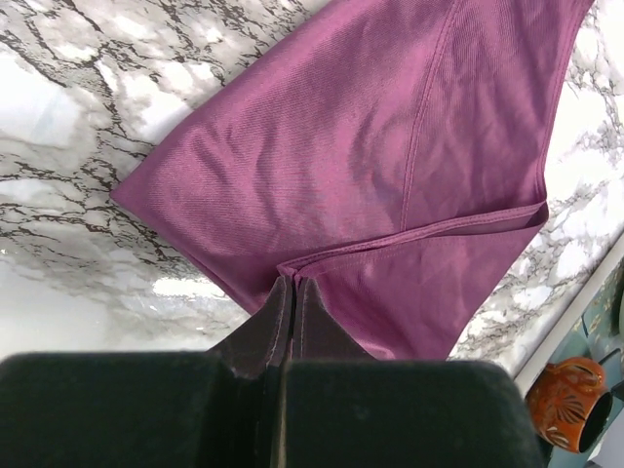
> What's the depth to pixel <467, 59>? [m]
About 0.24 meters.
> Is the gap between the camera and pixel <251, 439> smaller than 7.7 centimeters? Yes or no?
Yes.
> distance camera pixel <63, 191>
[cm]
Roughly 14 centimeters.
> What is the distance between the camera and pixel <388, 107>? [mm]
213 millimeters or so.
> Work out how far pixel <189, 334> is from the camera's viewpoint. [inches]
The camera is 7 inches from pixel <189, 334>.
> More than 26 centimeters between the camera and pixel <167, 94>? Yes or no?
No.
